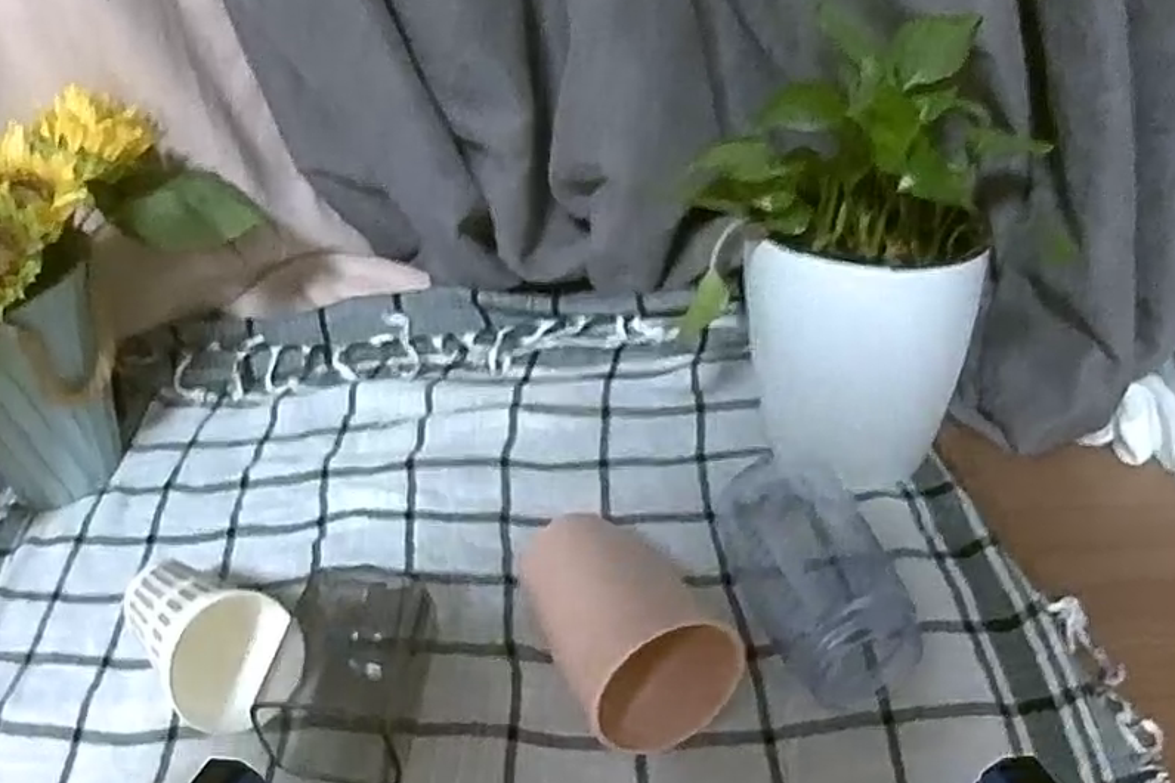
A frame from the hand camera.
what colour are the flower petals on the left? Yellow
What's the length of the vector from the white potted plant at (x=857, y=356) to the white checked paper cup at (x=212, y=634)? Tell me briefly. About 35.4 centimetres.
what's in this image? Several cups and clear containers lie on their sides on a checked cloth, with a leafy potted plant, a vase of flowers and curtains behind them.
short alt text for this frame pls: Cups lying on a checked cloth
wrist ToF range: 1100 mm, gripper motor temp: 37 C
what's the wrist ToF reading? The wrist ToF range reads 1100 mm.
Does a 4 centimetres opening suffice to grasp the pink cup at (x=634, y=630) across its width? No.
